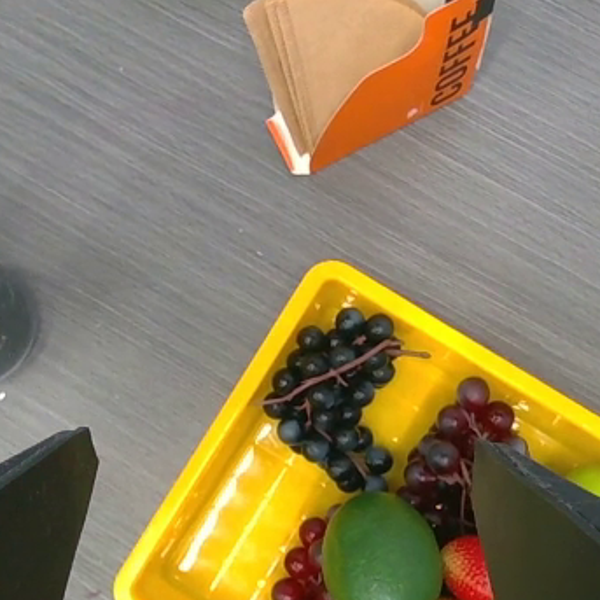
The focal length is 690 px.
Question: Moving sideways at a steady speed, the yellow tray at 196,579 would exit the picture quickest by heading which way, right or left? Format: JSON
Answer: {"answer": "left"}

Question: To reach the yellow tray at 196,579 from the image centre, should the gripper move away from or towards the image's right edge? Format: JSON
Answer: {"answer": "away from"}

